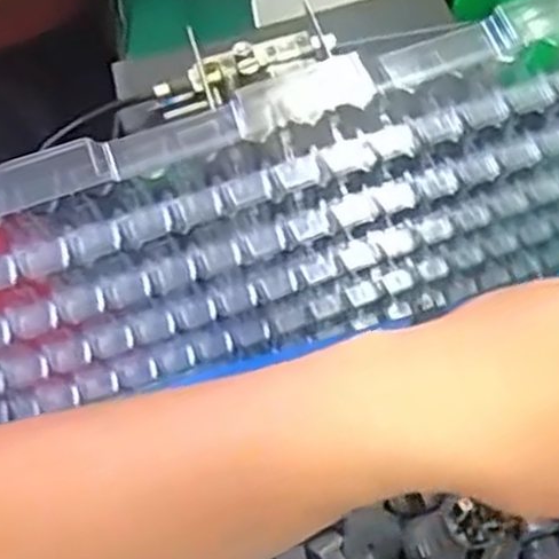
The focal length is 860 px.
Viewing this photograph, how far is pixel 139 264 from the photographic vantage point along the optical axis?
14.98 inches

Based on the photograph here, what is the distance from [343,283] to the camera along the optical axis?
0.443 metres

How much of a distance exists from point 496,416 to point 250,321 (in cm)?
17.5

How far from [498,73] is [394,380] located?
0.130 metres

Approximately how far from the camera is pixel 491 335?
293 millimetres

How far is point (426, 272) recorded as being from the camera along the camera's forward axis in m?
0.451

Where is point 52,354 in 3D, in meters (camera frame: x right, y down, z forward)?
(-0.104, 0.034, 0.416)

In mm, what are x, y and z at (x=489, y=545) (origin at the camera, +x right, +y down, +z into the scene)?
(92, 115, 377)

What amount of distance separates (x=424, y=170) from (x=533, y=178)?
0.231 ft

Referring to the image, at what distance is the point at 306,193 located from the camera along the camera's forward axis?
0.371 meters

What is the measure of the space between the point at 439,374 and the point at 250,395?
0.226 feet

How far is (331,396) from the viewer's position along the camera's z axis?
297 mm

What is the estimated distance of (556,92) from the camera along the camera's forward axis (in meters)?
0.339

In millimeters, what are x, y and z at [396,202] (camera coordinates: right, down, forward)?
(52, -34, 376)

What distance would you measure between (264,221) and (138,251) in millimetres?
55

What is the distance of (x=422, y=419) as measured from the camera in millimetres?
292

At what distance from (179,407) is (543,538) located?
0.562ft

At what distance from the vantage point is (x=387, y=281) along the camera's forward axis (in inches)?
17.76
